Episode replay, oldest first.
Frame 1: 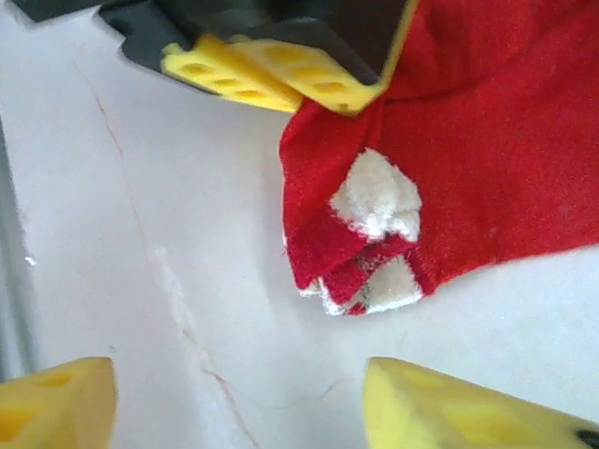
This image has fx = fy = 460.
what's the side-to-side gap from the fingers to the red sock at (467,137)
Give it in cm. right 7.2 centimeters
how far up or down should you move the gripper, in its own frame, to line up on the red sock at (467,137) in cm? up 3.1 centimeters
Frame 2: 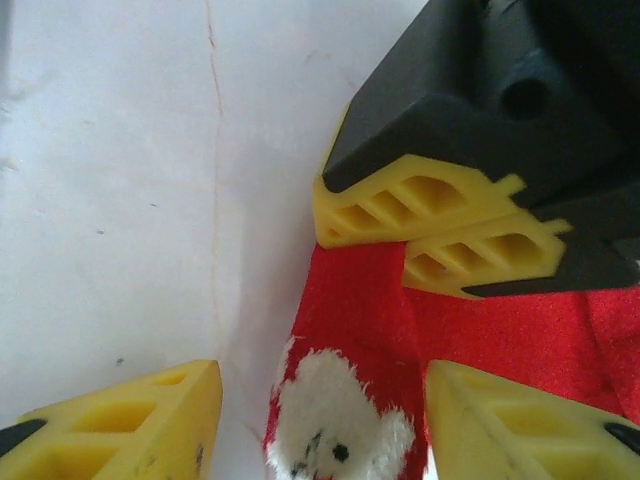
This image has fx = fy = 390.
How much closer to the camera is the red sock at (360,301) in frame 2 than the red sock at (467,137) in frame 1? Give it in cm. 4.5 centimeters
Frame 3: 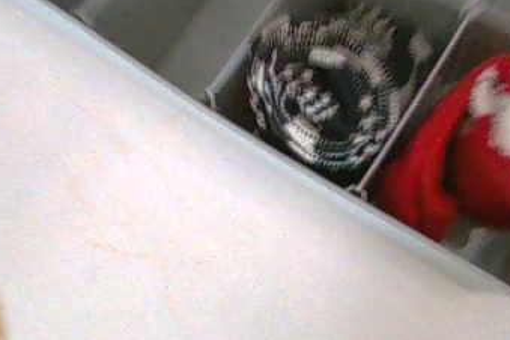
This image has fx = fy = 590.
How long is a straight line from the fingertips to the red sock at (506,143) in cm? 10.8 centimeters
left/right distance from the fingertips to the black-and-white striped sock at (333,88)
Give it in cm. right 2.1 centimeters
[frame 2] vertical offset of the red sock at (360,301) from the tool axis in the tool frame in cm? up 1.5 centimeters
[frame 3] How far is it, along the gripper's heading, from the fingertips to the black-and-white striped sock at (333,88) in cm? 10.9 centimeters
